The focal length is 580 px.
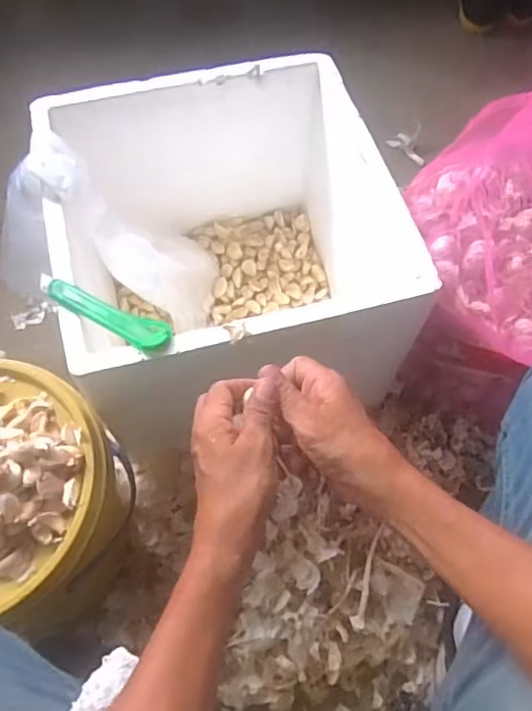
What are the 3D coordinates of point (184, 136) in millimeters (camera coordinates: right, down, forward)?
(-111, -298, 793)

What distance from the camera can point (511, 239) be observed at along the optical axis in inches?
28.19

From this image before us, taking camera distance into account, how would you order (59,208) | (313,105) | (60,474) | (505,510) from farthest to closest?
(313,105), (59,208), (60,474), (505,510)

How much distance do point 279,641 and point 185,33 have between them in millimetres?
1582

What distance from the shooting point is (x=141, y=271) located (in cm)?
73.4

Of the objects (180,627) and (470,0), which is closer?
(180,627)

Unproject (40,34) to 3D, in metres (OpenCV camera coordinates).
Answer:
(-0.601, -0.855, 1.552)

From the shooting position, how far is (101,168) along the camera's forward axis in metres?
0.77

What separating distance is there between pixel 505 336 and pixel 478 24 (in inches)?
44.85

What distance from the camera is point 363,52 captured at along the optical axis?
156.3 centimetres

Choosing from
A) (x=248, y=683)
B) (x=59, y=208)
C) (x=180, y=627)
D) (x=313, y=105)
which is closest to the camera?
(x=180, y=627)

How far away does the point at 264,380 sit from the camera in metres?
0.46

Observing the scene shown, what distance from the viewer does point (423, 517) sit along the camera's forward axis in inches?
16.21

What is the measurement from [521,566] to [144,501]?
518mm

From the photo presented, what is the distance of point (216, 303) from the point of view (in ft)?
3.07

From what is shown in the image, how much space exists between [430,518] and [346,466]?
0.222 ft

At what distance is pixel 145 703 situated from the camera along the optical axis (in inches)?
13.60

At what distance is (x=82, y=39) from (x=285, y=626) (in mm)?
1556

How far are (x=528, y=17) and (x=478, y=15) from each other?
0.387 ft

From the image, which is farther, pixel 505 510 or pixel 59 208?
pixel 59 208

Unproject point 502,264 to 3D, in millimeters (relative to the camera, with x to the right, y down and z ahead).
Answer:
(291, -112, 719)

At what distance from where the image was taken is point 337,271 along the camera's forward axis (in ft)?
2.92

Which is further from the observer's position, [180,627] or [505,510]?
[505,510]
